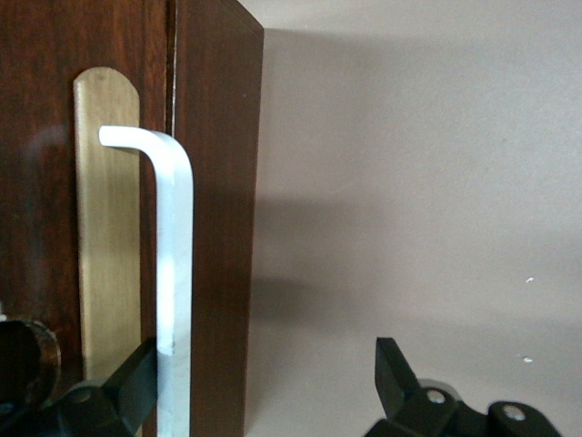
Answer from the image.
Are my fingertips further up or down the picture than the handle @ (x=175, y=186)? down
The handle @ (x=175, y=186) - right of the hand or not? no
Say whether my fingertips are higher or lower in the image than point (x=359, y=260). lower
